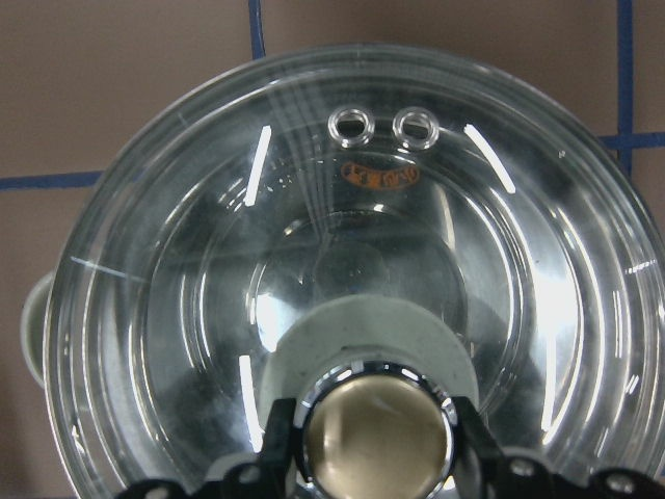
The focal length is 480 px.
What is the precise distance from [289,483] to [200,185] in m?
0.12

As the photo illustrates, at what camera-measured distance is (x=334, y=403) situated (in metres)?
0.14

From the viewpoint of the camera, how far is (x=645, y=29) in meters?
0.31

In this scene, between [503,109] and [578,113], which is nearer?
[503,109]

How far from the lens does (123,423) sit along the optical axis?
0.629ft

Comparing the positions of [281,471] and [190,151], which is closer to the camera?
[281,471]

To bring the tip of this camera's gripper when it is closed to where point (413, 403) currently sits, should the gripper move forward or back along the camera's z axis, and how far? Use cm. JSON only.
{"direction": "back", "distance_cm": 2.4}

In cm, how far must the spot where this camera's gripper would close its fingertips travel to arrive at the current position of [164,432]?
9.6

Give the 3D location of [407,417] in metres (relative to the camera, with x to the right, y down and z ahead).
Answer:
(0.019, 0.048, 0.135)

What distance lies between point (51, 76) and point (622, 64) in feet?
1.26

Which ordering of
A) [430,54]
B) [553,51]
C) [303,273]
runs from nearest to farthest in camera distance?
[430,54]
[303,273]
[553,51]

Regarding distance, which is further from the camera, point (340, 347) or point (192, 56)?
point (192, 56)

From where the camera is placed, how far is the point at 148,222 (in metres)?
0.20

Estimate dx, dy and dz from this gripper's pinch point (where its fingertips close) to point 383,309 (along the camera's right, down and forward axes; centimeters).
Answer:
(0.5, -3.8, 0.5)

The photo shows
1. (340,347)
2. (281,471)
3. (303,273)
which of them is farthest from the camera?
(303,273)

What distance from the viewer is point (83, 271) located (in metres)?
0.18

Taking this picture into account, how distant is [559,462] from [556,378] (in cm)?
3.4

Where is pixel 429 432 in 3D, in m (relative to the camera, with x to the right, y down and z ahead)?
(0.025, 0.052, 0.135)

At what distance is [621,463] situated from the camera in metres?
0.19

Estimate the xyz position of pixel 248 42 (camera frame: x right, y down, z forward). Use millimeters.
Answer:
(-60, -136, 320)

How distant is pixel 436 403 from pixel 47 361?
14.4 cm

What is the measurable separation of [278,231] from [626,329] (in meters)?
0.15

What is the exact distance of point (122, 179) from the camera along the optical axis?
0.607ft

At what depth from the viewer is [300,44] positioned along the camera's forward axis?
0.32 metres

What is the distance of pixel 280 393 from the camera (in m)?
0.16

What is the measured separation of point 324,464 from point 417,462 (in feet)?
0.09

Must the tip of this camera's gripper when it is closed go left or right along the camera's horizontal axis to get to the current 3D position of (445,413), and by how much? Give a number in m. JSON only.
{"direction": "right", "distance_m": 0.019}
